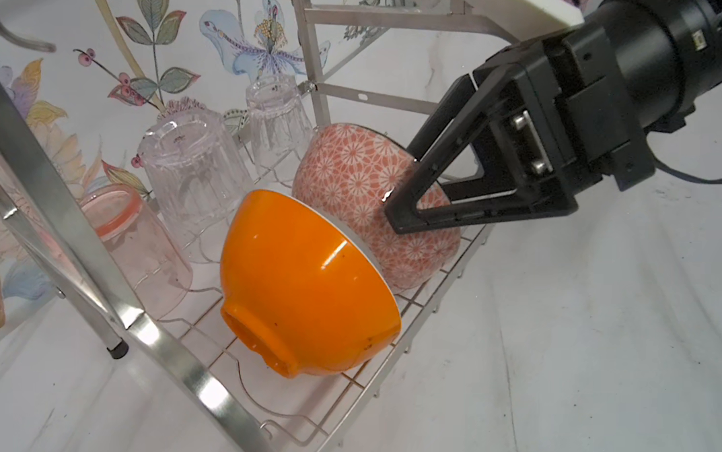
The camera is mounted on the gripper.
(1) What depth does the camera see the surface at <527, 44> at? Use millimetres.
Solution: Approx. 229 mm
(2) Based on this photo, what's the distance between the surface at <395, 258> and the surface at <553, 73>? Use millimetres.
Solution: Approx. 109 mm
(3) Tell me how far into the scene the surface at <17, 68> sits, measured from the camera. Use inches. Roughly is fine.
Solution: Approx. 16 in
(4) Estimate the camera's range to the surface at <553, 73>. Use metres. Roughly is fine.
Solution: Approx. 0.21 m
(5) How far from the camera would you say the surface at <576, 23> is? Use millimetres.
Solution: Approx. 217 mm
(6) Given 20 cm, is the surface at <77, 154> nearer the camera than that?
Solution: Nope
